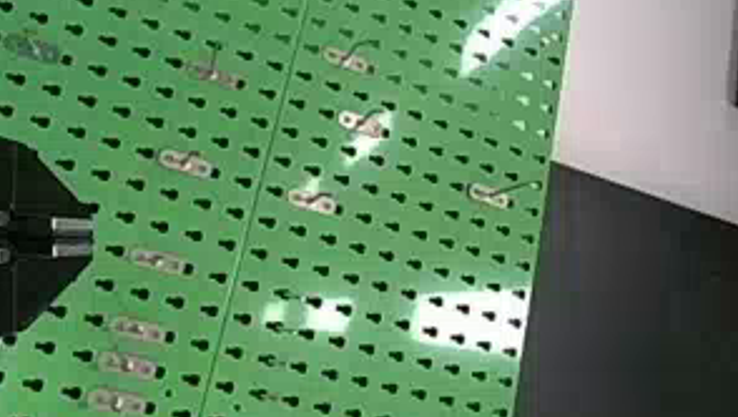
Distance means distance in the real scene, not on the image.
Query: Between pixel 679,8 and pixel 380,89, what's the distance? Round it. Tell me briefly.
Result: My estimate is 88 centimeters.
Query: How far back is pixel 679,8 relative to pixel 445,3, as seen by the camera? Round it. Tell me briefly.
Result: That's about 37 centimeters.
Query: What is the depth value of pixel 591,375? Round it. Tell me briefly.
Result: I'd estimate 104 centimeters.
Query: How distant is pixel 543,262 from pixel 591,375? Round it. Tell me briefly.
Result: I get 23 centimeters.
Query: Next, the distance between pixel 445,3 and pixel 415,317. Round it. Tell me briefly.
Result: Around 56 centimeters, point to point.
Query: How far away from the viewer does pixel 415,317 sit? Round it. Tell me briefly.
Result: About 87 centimeters from the camera.
Query: What distance separates pixel 528,76 from the camera? Round it. Tell me briefly.
Result: About 104 centimeters.
